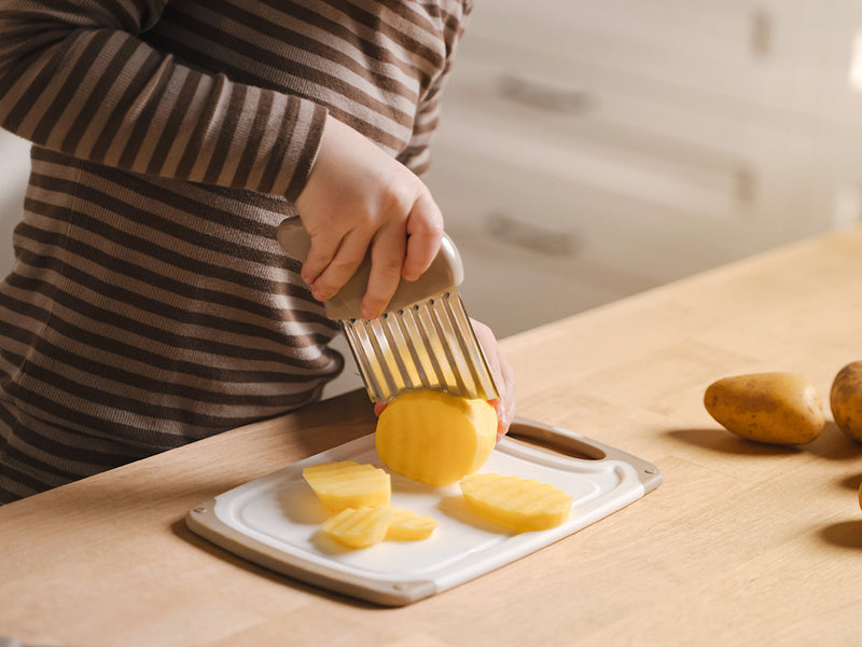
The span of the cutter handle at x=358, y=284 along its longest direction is 82 mm.
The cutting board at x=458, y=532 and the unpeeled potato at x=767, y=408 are 186 mm apart.
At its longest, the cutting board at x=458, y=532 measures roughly 203 mm.
